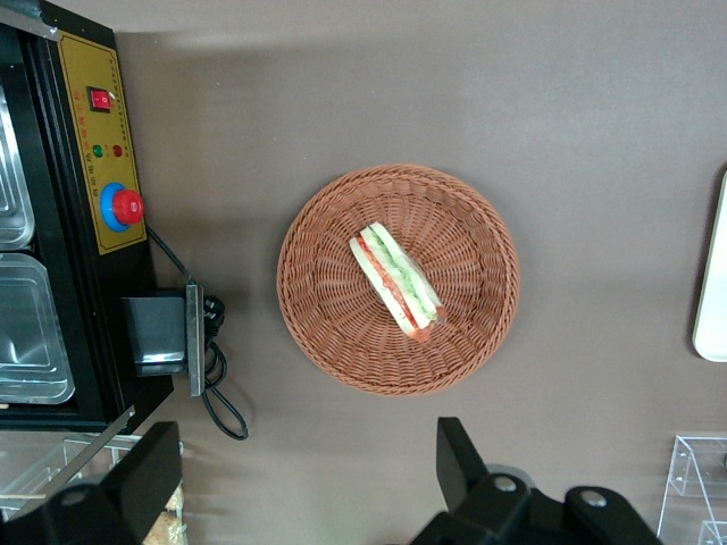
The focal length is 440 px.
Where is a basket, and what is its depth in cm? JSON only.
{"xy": [331, 330], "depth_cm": 59.3}
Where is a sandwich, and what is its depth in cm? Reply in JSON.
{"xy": [395, 282], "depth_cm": 48.7}
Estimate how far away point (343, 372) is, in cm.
57.4
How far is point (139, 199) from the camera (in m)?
0.542
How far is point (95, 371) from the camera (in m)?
0.504
